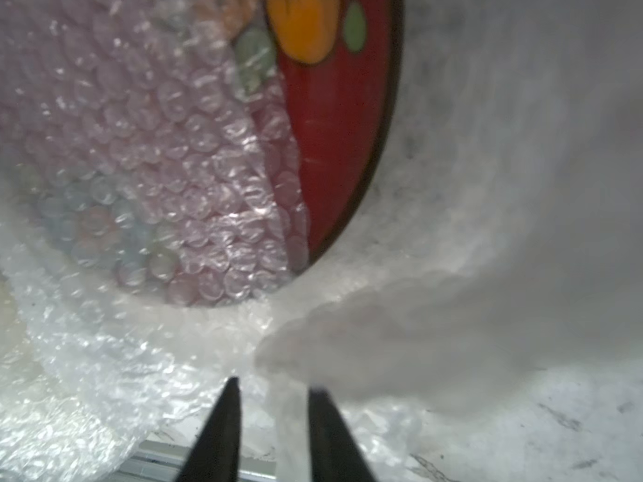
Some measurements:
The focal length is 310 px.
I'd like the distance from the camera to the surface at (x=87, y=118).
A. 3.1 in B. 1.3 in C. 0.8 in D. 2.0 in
A
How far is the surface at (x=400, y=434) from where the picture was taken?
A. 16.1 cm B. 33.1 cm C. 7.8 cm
A
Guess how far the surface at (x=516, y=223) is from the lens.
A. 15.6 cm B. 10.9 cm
B
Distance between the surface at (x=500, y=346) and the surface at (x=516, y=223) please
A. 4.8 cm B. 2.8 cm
A
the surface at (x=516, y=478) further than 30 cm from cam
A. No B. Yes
A
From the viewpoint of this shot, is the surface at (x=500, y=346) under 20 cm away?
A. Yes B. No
A
